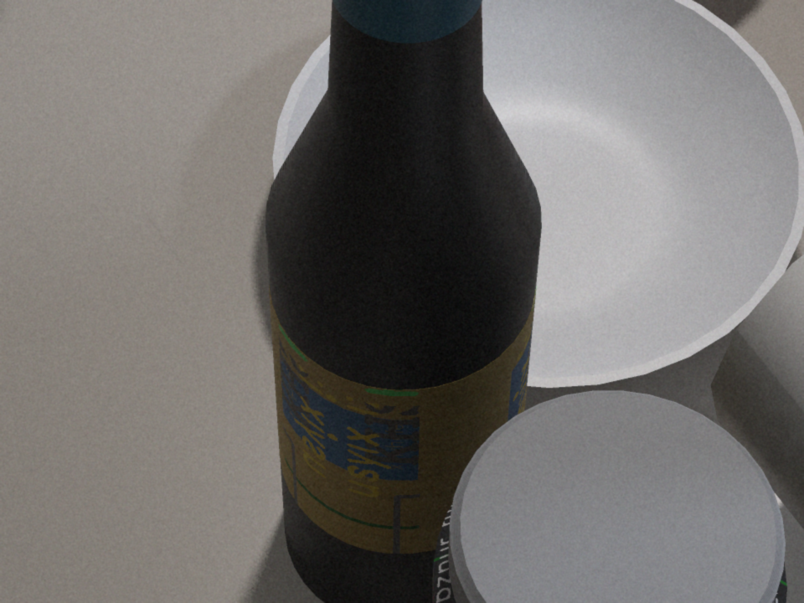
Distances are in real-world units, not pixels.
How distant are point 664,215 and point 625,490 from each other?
23.0 centimetres

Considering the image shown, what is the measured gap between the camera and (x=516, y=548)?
473mm

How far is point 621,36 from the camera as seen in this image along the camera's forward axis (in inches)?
28.31

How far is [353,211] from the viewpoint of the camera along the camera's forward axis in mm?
502

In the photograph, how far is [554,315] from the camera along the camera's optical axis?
0.681 metres

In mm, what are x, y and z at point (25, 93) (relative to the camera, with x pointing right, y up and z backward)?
(-111, 62, -728)

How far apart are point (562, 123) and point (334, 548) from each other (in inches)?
6.75

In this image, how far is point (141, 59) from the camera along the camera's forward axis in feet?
2.415

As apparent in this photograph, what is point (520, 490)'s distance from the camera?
18.91 inches

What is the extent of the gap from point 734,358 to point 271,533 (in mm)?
154

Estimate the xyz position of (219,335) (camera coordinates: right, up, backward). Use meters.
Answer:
(-0.050, -0.009, -0.681)

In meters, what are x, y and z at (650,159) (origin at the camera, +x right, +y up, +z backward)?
(0.072, 0.041, -0.712)

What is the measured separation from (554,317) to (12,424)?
15.1 centimetres

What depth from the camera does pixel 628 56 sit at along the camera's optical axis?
28.31 inches

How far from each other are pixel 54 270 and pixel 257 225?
0.192ft

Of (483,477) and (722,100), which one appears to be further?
(722,100)

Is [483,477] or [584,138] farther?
[584,138]

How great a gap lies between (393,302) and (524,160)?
20.6 cm

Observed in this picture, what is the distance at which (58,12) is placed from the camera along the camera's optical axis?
746 mm

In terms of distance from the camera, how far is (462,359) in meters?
0.532
